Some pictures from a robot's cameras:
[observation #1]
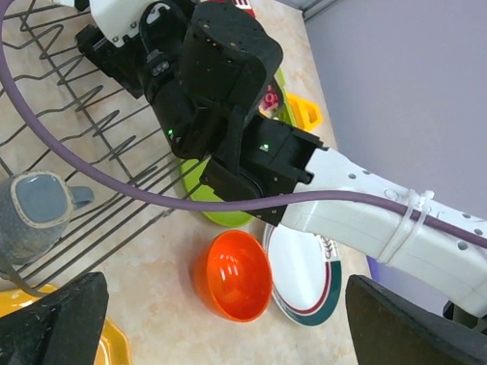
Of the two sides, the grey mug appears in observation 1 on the left.
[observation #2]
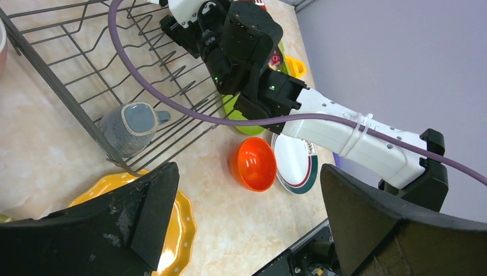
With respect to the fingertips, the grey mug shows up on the left side of the frame.
